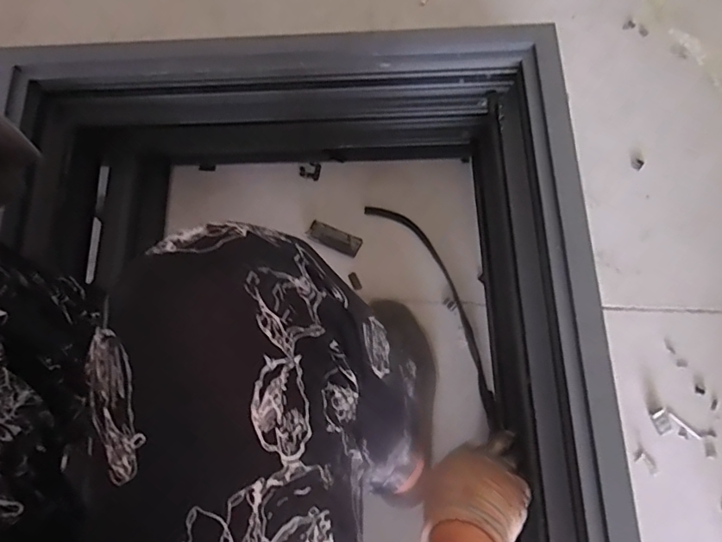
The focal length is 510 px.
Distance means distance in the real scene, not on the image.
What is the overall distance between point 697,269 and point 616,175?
167mm

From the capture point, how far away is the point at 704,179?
0.76 meters

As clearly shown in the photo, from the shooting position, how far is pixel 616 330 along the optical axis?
0.69 metres

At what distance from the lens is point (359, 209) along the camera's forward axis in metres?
0.73

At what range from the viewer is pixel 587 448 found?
44.2 centimetres

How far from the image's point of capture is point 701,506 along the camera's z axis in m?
0.64

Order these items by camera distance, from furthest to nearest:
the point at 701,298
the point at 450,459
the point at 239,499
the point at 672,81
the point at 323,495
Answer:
the point at 672,81 > the point at 701,298 > the point at 450,459 > the point at 323,495 > the point at 239,499

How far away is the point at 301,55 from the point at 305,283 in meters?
0.40

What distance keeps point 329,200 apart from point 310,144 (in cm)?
8.3

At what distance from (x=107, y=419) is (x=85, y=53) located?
498 millimetres

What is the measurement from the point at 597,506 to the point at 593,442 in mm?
50

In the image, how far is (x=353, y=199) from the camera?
2.406ft

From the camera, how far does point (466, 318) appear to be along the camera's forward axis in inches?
27.16

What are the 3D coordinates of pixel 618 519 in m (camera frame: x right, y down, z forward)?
(0.205, 0.197, 0.416)

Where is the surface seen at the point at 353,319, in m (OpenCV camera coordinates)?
(-0.004, 0.025, 0.266)

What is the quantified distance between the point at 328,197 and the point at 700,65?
0.61 meters

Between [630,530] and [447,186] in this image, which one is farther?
[447,186]

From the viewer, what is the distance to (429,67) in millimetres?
571

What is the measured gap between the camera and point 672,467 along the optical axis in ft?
2.12

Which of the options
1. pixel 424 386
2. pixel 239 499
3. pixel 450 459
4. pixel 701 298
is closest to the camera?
pixel 239 499

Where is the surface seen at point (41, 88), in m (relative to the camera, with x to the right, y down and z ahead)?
(-0.358, -0.204, 0.561)

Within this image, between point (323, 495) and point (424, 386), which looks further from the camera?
point (424, 386)
